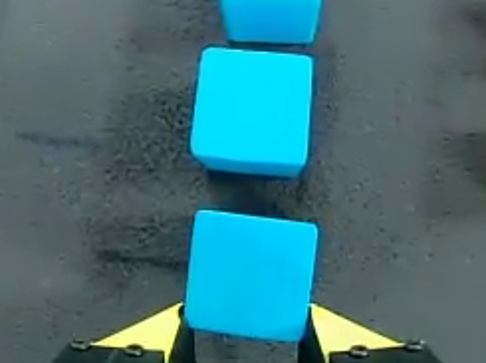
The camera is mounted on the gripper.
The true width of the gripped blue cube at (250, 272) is 2.9 cm.
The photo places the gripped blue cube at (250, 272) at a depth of 9.5 cm.
